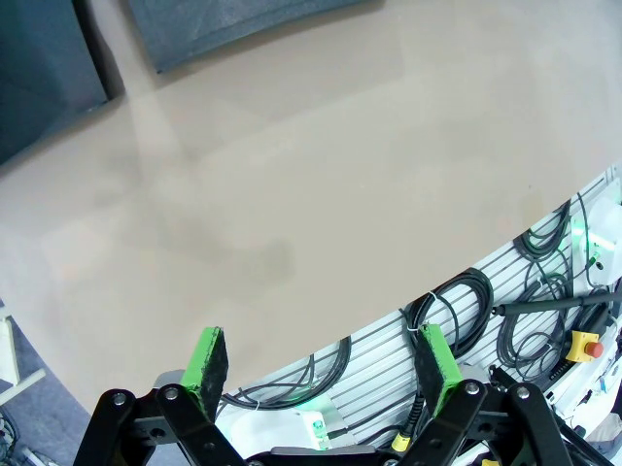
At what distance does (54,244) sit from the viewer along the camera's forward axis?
26.9 cm

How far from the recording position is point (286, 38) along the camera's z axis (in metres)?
0.270

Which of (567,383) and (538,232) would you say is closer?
(538,232)

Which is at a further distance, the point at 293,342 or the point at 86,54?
the point at 293,342

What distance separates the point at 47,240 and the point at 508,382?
73.8 cm

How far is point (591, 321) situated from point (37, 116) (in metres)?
1.096

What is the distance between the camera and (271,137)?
0.291 metres

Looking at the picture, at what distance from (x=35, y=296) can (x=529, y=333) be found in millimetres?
858

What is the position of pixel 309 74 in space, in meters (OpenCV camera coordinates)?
(-0.001, -0.141, 0.283)

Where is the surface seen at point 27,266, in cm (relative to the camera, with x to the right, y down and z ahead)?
(-28.0, 2.9, 26.6)

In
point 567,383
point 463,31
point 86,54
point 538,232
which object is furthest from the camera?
point 567,383

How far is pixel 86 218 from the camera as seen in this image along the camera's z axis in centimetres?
27.1

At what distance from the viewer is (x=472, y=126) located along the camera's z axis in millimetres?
331

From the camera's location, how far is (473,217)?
0.360 m

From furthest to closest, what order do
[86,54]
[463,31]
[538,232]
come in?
[538,232], [463,31], [86,54]

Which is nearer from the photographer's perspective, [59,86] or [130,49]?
[59,86]

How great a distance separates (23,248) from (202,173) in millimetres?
200

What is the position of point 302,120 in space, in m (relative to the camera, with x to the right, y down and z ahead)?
(-0.007, -0.101, 0.293)

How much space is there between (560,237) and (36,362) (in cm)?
189.0

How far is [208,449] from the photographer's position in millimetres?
71

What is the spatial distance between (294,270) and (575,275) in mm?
678

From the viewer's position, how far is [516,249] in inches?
22.47

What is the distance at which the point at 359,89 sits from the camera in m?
0.296
